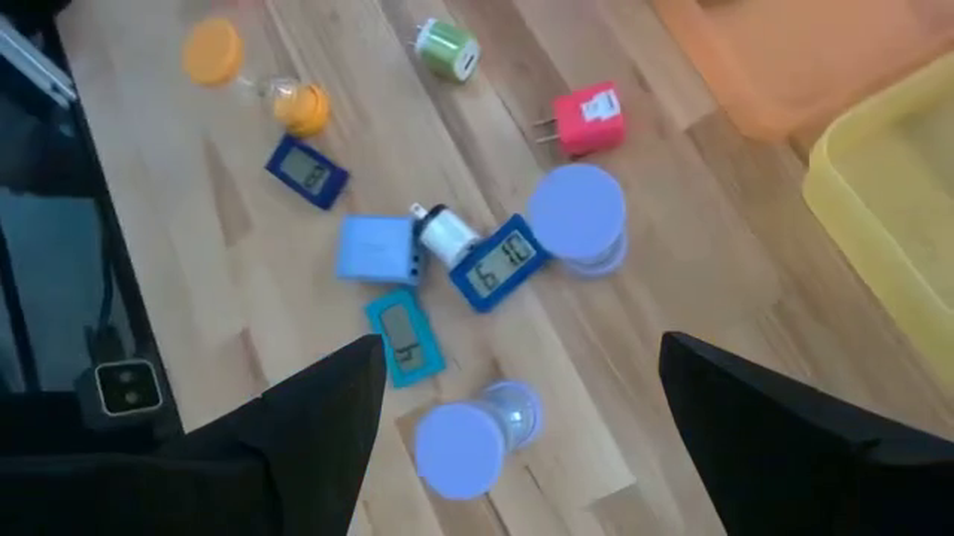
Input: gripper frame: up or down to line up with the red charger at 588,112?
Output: Go up.
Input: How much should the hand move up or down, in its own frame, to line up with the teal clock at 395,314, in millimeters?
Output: Shift 93 mm down.
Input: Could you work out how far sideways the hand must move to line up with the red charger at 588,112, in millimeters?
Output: Looks like 50 mm to the right.
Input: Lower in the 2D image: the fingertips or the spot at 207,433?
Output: The spot at 207,433 is lower in the 2D image.
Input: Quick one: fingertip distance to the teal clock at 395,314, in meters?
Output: Estimated at 0.239 m.
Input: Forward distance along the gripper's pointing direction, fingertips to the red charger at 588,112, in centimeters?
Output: 20.6 cm in the pointing direction.
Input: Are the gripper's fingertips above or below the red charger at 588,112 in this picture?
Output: In the picture, the gripper's fingertips are below the red charger at 588,112.
